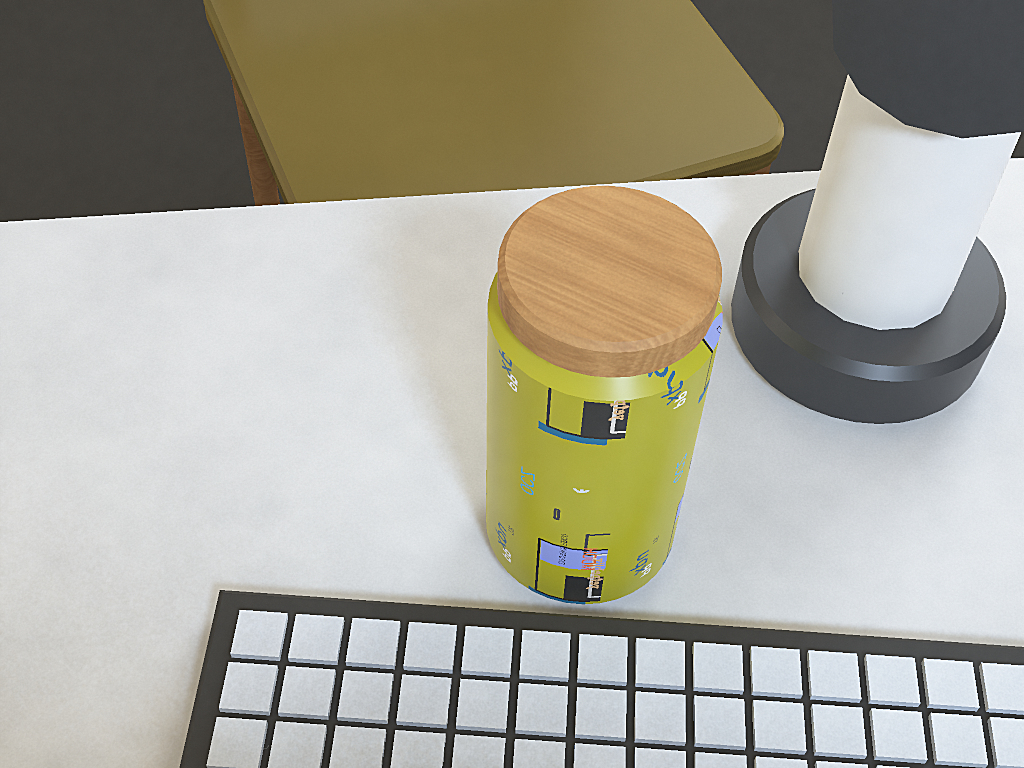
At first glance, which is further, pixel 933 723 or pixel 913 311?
pixel 913 311

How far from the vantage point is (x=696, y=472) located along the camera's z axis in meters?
0.503

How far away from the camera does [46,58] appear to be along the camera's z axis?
75.33 inches

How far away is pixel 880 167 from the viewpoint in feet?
1.466

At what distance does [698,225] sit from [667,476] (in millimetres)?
81

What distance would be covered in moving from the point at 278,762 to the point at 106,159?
1514mm

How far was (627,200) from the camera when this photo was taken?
1.269 ft

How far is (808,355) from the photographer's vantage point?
0.498 meters

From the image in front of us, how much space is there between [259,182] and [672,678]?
1.150m

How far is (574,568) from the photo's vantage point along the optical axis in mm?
443

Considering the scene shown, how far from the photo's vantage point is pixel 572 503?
411mm

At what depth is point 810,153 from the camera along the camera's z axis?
182.4 cm

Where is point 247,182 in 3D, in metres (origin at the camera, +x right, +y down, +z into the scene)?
(-0.352, -0.268, 1.769)

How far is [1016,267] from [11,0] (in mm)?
1797

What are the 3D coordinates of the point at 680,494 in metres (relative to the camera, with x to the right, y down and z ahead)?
(0.055, 0.036, 0.438)

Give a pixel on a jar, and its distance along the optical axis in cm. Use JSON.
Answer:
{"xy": [596, 387], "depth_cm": 36.7}

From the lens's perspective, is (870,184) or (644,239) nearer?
(644,239)

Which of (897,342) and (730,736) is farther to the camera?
(897,342)
